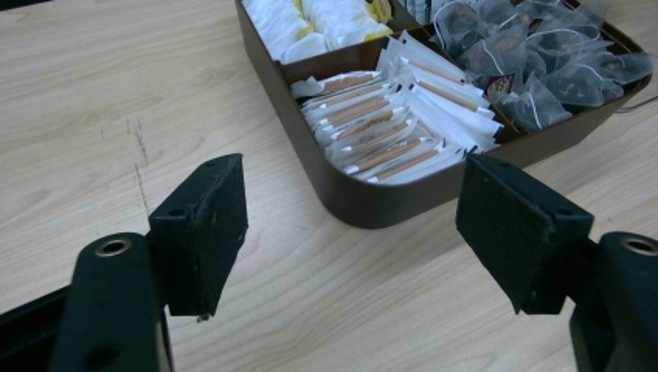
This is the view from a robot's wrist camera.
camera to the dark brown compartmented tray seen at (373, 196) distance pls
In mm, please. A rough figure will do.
191 mm
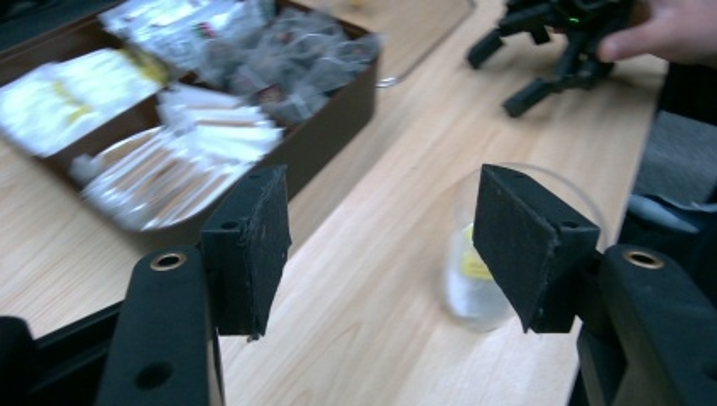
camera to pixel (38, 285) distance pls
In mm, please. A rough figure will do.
247 mm
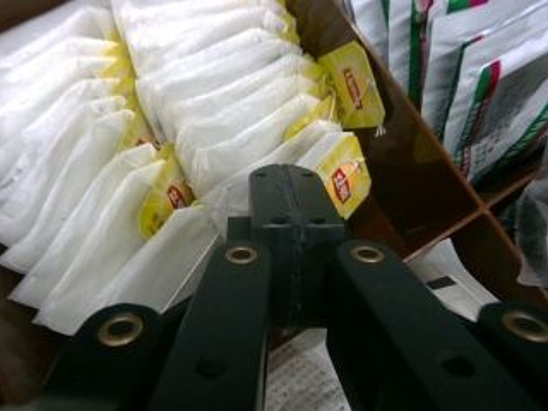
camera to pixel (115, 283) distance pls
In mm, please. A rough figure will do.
104 mm
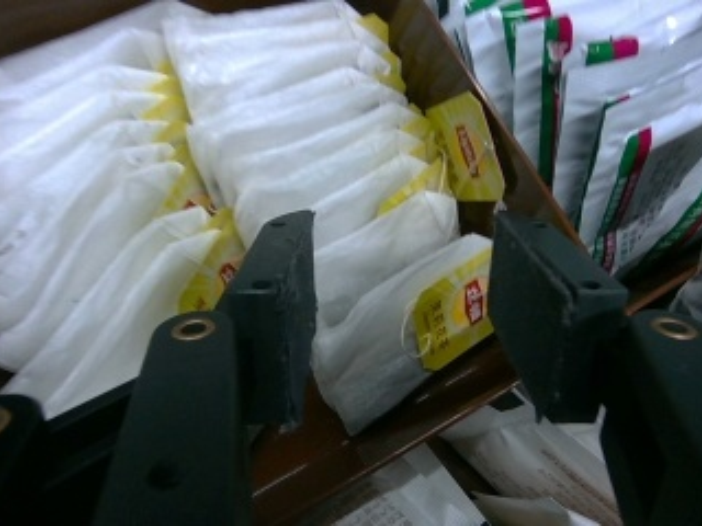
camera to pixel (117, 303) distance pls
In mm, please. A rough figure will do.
107 mm
